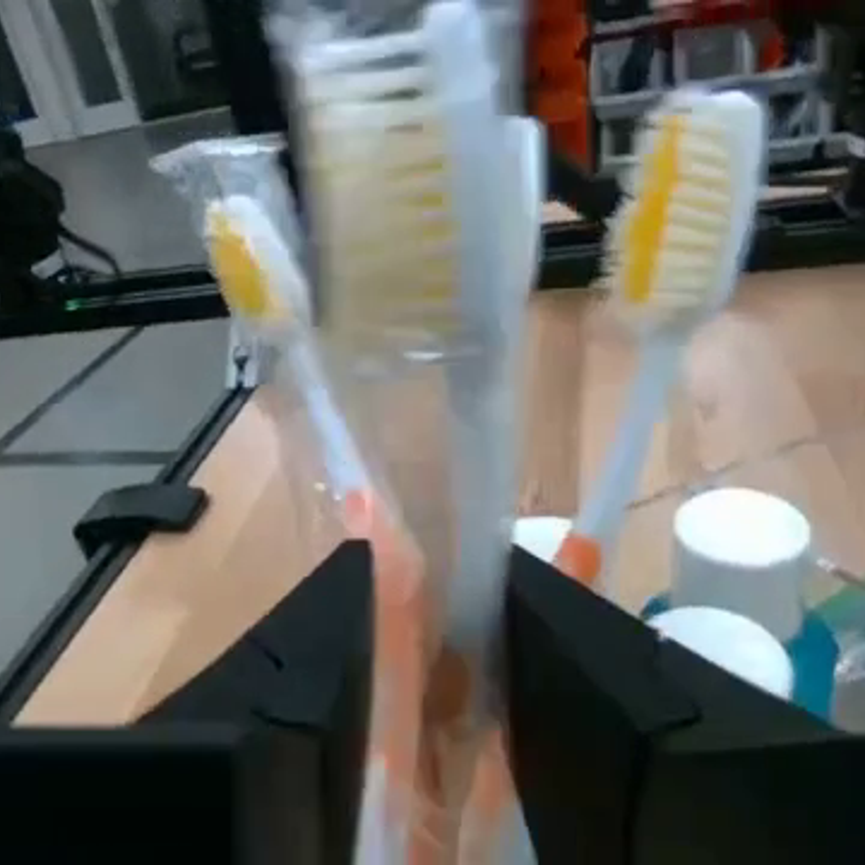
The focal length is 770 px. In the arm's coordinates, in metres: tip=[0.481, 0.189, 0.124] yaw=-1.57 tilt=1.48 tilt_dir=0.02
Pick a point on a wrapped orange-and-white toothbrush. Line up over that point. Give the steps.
Wrapped orange-and-white toothbrush: pixel (438, 505)
Spot straight below the gripper: (423, 567)
Gap right in the image ≈ 0.004 m
Gap up in the image ≈ -0.008 m (measured in the arm's xy plane; from this camera angle, the point appears above the landing spot)
Image right, in the arm's axes = (cos(yaw), sin(yaw)) = (cos(-1.57), sin(-1.57)) = (0.001, -1.000)
Image up, in the arm's axes = (-sin(yaw), cos(yaw)) = (1.000, 0.001)
Move = gap right × image right + gap up × image up = 0.004 × (0.001, -1.000) + (-0.008) × (1.000, 0.001) = (-0.008, -0.004) m
New position = tip + move = (0.481, 0.189) + (-0.008, -0.004) = (0.473, 0.185) m
Length of the move = √((-0.008)² + (-0.004)²) = 0.009 m
Lined up before the move (within 0.02 m)? 0.009 < 0.02, so yes
